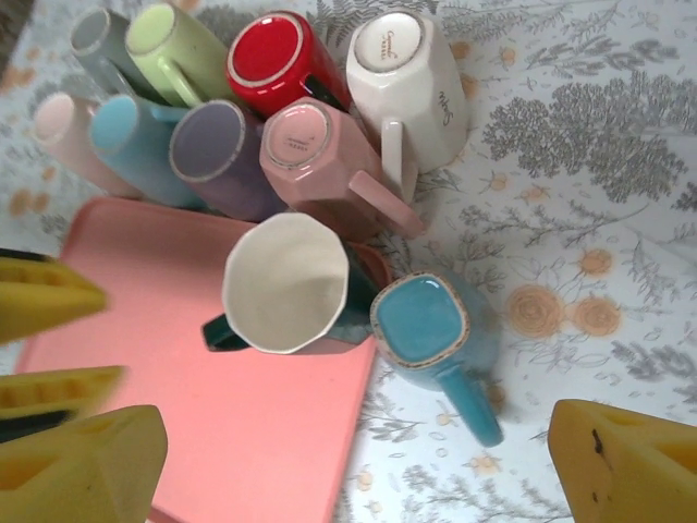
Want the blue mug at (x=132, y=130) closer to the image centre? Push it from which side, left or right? Left
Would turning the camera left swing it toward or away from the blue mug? Toward
